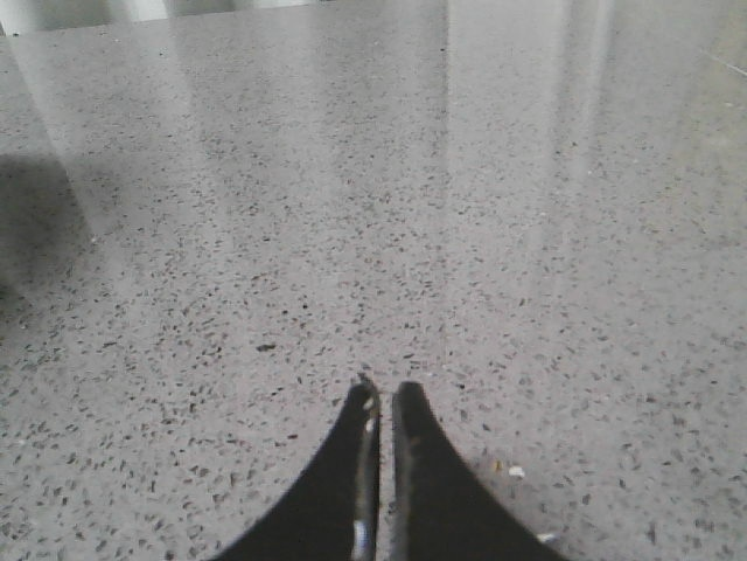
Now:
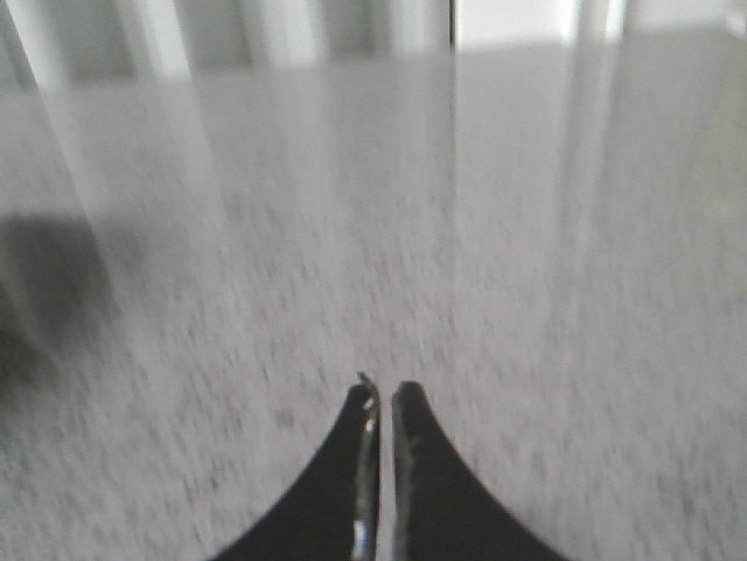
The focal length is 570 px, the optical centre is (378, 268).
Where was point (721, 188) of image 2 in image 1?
[719, 124]
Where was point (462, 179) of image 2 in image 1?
[453, 118]
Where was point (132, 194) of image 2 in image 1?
[108, 135]
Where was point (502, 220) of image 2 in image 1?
[494, 157]
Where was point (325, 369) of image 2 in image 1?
[309, 302]
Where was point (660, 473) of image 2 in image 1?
[653, 397]
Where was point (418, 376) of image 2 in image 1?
[406, 308]
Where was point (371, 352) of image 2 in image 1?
[357, 285]
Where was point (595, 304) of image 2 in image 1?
[589, 236]
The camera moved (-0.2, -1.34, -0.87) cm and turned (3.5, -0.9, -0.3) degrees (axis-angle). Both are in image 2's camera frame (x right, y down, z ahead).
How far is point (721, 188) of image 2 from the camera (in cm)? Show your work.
Match in image 1: (719, 124)
Lens distortion: small
Corrected for the turn = (719, 124) rotated by (-3.5, 0.9, 0.3) degrees = (727, 161)
Shift in y = 161 - 188 = -27 px
Pixels from centre = 161 - 268 = -107 px
Depth = (focal length × move down - pixels from centre × move ahead) / shift = (570 × (-1.34) - (-107) × (-0.87)) / (-27) = (-763.8 - 93.09) / (-27) = -856.89 / (-27) = 31.7 cm
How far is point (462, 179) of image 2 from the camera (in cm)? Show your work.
Match in image 1: (453, 118)
Lens distortion: small
Corrected for the turn = (453, 118) rotated by (-3.5, 0.9, 0.3) degrees = (462, 155)
Shift in y = 155 - 179 = -24 px
Pixels from centre = 155 - 268 = -113 px
Depth = (focal length × move down - pixels from centre × move ahead) / shift = (570 × (-1.34) - (-113) × (-0.87)) / (-24) = (-763.8 - 98.31) / (-24) = -862.11 / (-24) = 35.9 cm
